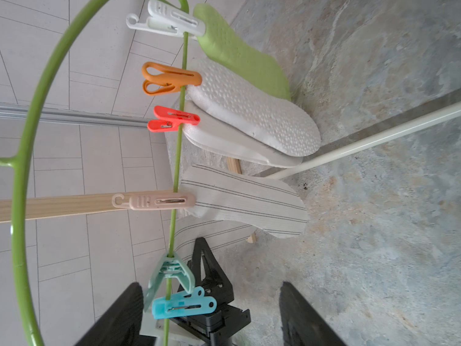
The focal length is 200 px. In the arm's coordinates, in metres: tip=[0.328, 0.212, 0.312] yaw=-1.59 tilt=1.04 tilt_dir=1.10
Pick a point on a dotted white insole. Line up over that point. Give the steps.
Dotted white insole: pixel (257, 113)
Where the gripper would land: (408, 208)
Gap right in the picture ≈ -0.097 m
Gap up in the picture ≈ 0.106 m
Picture right, in the arm's axes = (cos(yaw), sin(yaw)) = (cos(-1.59), sin(-1.59)) = (-0.019, -1.000)
Picture up, in the arm's axes = (-sin(yaw), cos(yaw)) = (1.000, -0.019)
Move = gap right × picture right + gap up × picture up = -0.097 × (-0.019, -1.000) + 0.106 × (1.000, -0.019) = (0.108, 0.095) m
Goal = tip + move = (0.328, 0.212) + (0.108, 0.095) = (0.436, 0.307) m
Length of the move = √(0.108² + 0.095²) = 0.144 m
Already lined up (within 0.02 m)? 0.144 ≥ 0.02, so no
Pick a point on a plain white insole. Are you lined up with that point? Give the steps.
Plain white insole: pixel (241, 147)
Where the gripper would land: (408, 208)
Gap right in the picture ≈ -0.106 m
Gap up in the picture ≈ 0.068 m
Picture right, in the arm's axes = (cos(yaw), sin(yaw)) = (cos(-1.59), sin(-1.59)) = (-0.019, -1.000)
Picture up, in the arm's axes = (-sin(yaw), cos(yaw)) = (1.000, -0.019)
Move = gap right × picture right + gap up × picture up = -0.106 × (-0.019, -1.000) + 0.068 × (1.000, -0.019) = (0.070, 0.105) m
Goal = tip + move = (0.328, 0.212) + (0.070, 0.105) = (0.398, 0.317) m
Length of the move = √(0.070² + 0.105²) = 0.126 m
Lined up (within 0.02 m)? 0.126 ≥ 0.02, so no
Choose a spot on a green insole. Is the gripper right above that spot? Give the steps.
Green insole: pixel (241, 55)
Where the gripper would land: (408, 208)
Gap right in the picture ≈ -0.127 m
Gap up in the picture ≈ 0.177 m
Picture right, in the arm's axes = (cos(yaw), sin(yaw)) = (cos(-1.59), sin(-1.59)) = (-0.019, -1.000)
Picture up, in the arm's axes = (-sin(yaw), cos(yaw)) = (1.000, -0.019)
Move = gap right × picture right + gap up × picture up = -0.127 × (-0.019, -1.000) + 0.177 × (1.000, -0.019) = (0.179, 0.124) m
Goal = tip + move = (0.328, 0.212) + (0.179, 0.124) = (0.507, 0.336) m
Length of the move = √(0.179² + 0.124²) = 0.218 m
Lined up (within 0.02 m)? 0.218 ≥ 0.02, so no
